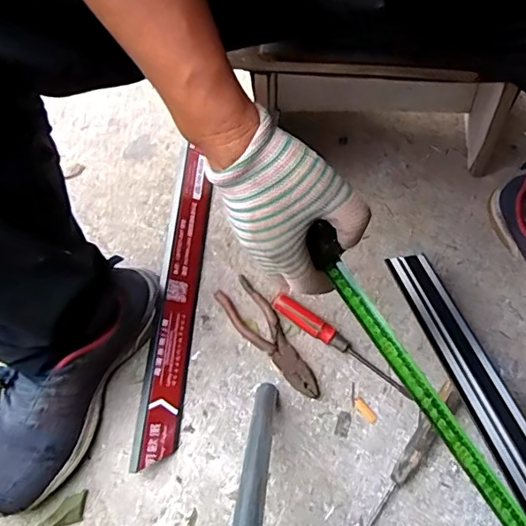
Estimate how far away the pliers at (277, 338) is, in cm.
60.5
